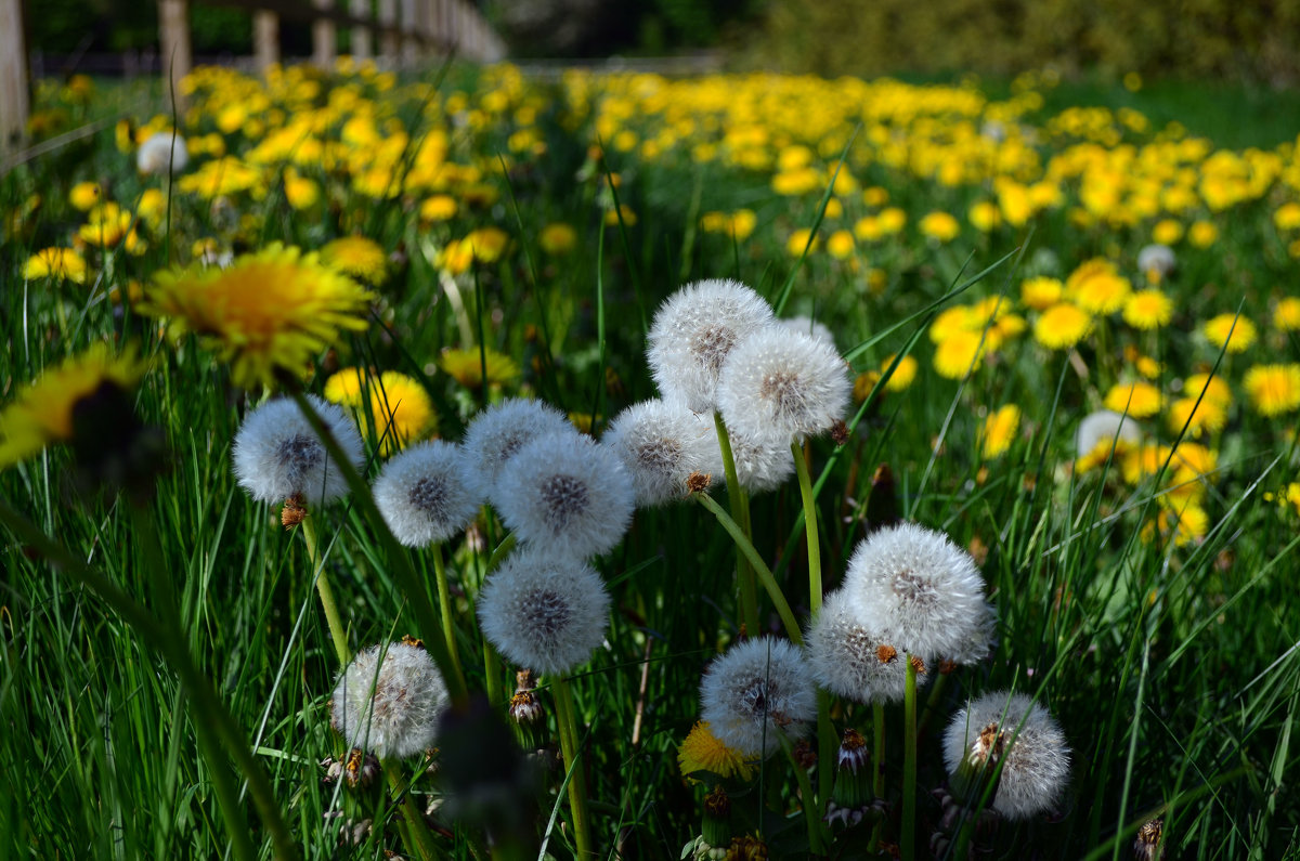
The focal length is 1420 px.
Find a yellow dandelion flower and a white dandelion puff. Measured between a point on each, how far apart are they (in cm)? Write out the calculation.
Yellow dandelion flower: pixel (261, 309), depth ~ 31.9 cm
White dandelion puff: pixel (566, 496), depth ~ 38.3 cm
Offset across the image ~ 7.9 cm
Depth offset = 38.3 - 31.9 = 6.4 cm
Straight-line distance = sqrt(offset across the image**2 + depth offset**2) = sqrt(7.9**2 + 6.4**2) = 10.2 cm
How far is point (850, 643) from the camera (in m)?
0.407
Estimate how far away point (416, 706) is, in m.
0.420
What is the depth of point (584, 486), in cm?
38.3
